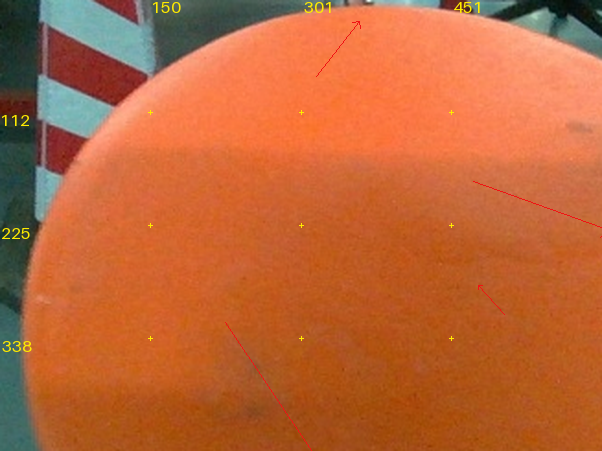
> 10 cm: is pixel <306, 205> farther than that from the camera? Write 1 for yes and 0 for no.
0
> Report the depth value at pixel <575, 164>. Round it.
I'd estimate 8 cm.
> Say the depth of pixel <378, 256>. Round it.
7 cm.
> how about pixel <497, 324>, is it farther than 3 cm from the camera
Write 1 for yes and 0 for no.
1
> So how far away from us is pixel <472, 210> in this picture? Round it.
Roughly 7 cm.
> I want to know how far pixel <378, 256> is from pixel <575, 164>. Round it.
Just about 2 cm.
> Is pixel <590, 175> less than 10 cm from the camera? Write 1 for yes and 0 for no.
1
